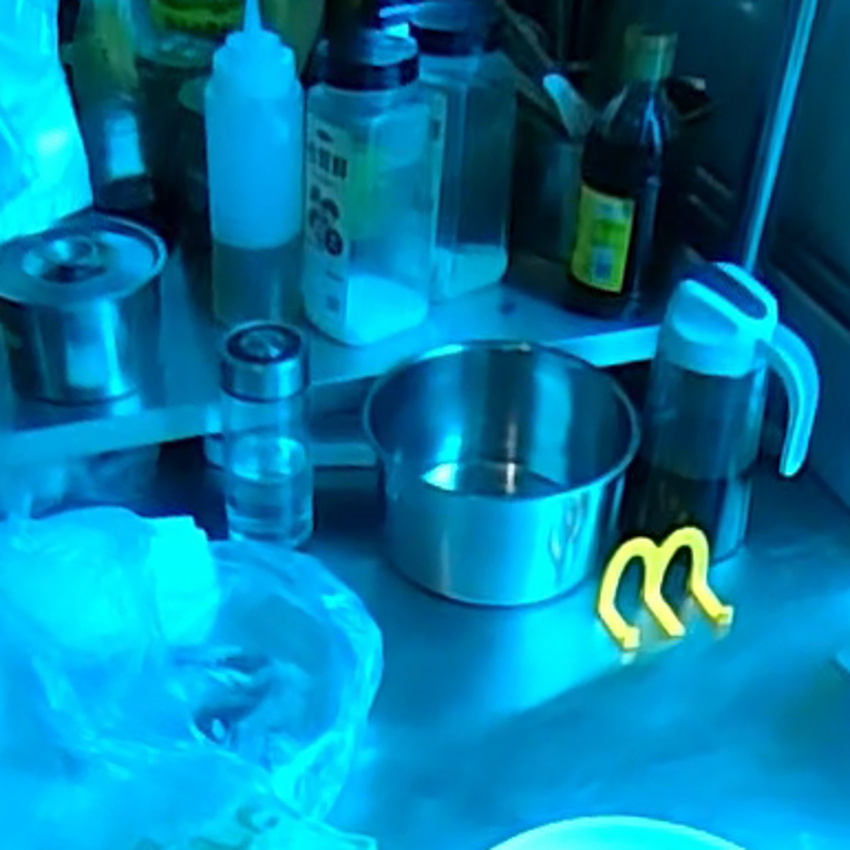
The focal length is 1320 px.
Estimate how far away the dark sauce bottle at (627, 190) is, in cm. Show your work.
Endpoints: (642, 27), (602, 315)
Real span: about 19.8 cm
Span in the image = sqrt((642 - 602)^2 + (315 - 27)^2) = 291 px
Distance = focal length * real span / span in the image = 1320 * 19.8 / 291 = 89.8 cm
